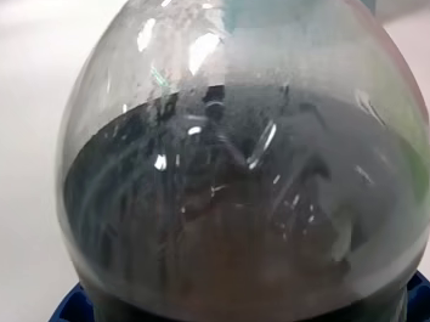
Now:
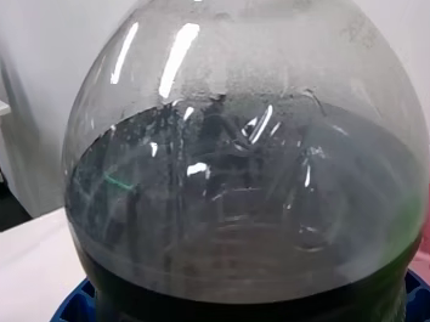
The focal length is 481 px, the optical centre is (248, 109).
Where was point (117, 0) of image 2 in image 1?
out of view
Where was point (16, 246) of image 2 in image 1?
out of view
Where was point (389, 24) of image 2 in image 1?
out of view
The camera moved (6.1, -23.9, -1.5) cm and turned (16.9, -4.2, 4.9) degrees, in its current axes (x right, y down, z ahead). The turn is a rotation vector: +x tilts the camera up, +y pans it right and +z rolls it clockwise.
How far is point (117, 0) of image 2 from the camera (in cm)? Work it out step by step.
Match in image 1: out of view, so can't triangulate
Estimated depth ~ 92.8 cm
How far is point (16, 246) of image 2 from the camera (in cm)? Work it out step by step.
Match in image 1: out of view, so can't triangulate
Estimated depth ~ 86.2 cm
